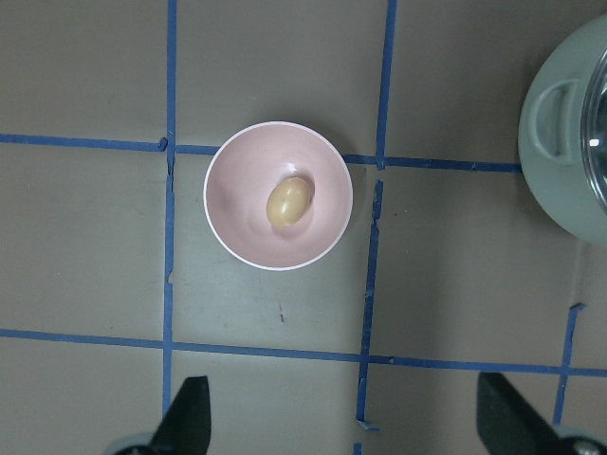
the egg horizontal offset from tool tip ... Left by 3.4 cm
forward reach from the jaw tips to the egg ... 31.0 cm
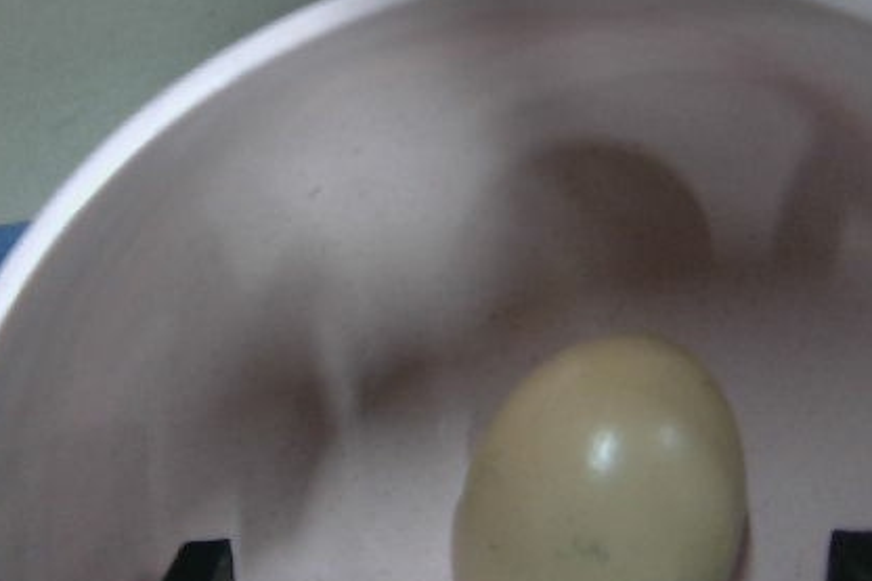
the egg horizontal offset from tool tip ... Right by 0.9 cm
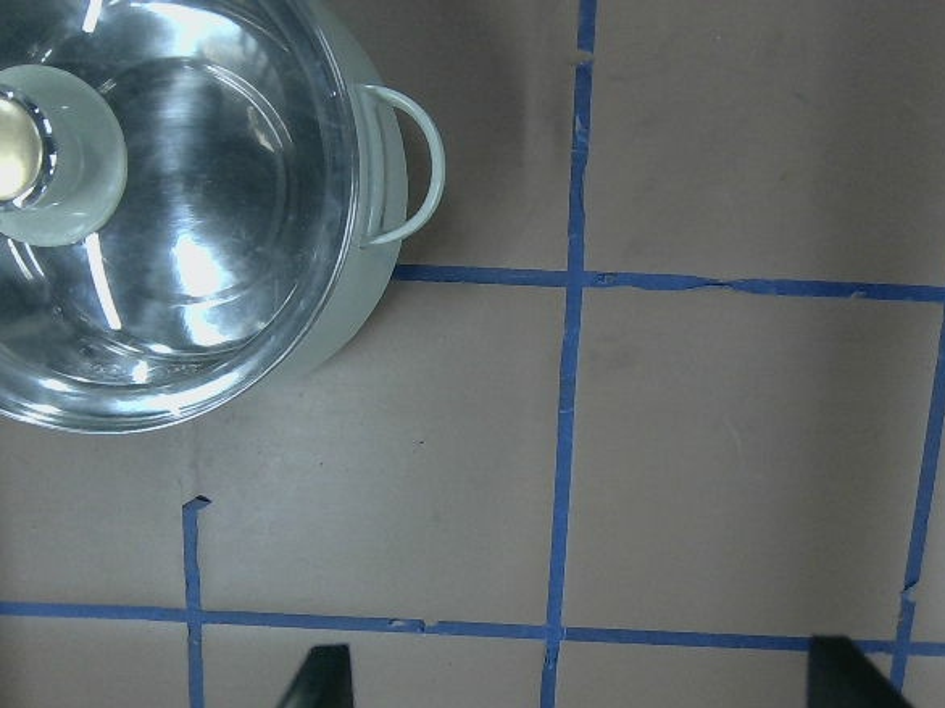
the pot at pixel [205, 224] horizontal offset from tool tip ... Left by 17.9 cm
